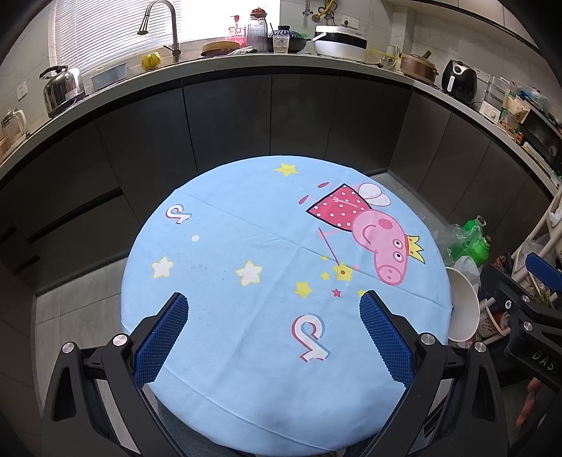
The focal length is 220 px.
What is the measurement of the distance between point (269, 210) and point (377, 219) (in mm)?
201

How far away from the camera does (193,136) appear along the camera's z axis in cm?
71.5

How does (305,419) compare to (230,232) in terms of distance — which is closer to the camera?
(305,419)

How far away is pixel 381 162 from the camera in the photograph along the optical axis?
1385 millimetres

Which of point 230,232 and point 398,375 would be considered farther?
point 230,232

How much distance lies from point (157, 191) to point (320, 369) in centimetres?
87.7

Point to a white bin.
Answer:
(463,309)

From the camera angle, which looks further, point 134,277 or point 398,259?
point 398,259

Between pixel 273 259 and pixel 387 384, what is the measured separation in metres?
0.24

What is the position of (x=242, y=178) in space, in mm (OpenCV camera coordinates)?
(-70, -123, 438)

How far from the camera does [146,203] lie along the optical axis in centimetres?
81.1

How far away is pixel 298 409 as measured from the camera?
0.18m

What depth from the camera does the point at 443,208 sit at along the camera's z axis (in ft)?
3.70

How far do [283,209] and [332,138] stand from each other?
2.801ft

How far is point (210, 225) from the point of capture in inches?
13.92

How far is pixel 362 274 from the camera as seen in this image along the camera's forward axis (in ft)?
0.98

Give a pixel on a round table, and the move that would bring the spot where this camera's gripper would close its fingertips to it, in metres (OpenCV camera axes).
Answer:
[246,369], offset (-0.033, 0.118, 0.083)

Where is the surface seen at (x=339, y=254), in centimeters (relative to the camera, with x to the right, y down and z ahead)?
(9.8, 2.8, 32.1)

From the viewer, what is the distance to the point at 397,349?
70mm
